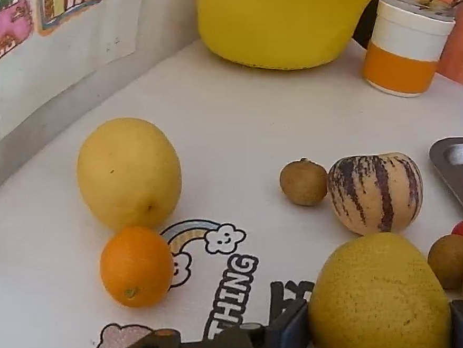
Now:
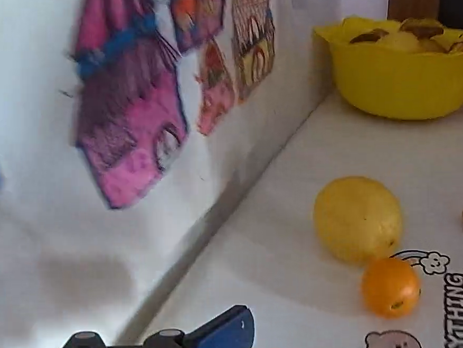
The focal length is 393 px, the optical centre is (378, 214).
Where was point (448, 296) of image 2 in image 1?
[224, 286]
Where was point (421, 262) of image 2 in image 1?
[206, 235]
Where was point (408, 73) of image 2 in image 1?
[266, 12]
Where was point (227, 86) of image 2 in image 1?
[22, 13]
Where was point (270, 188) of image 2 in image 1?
[76, 135]
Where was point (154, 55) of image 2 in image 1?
out of view
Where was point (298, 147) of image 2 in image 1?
[130, 91]
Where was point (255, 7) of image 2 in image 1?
out of view
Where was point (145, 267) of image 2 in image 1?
out of view
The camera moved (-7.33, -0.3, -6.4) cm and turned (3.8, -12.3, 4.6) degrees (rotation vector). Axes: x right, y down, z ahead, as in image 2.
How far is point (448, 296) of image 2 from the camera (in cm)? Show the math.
Match in image 1: (224, 286)
Lens distortion: too large to triangulate
Depth ≈ 23.8 cm
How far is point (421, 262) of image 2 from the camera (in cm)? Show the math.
Match in image 1: (206, 235)
Lens distortion: too large to triangulate
Depth ≈ 26.2 cm
